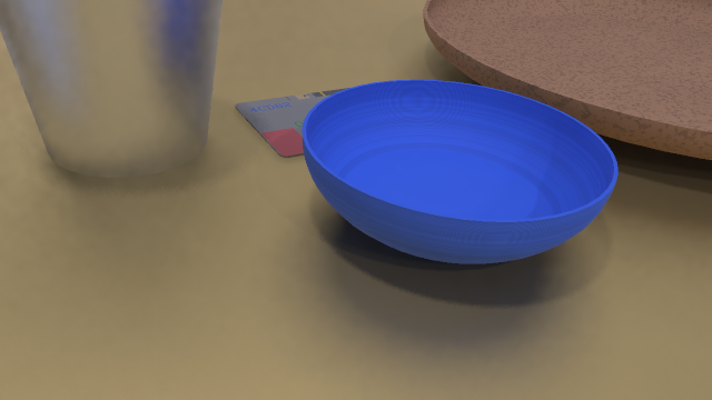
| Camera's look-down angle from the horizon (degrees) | 31 |
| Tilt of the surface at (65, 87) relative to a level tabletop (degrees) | 82 |
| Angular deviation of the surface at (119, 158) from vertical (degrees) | 8 |
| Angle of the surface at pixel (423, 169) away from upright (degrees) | 90 |
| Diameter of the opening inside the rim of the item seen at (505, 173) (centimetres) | 9.8 |
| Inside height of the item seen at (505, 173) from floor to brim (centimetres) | 2.4 |
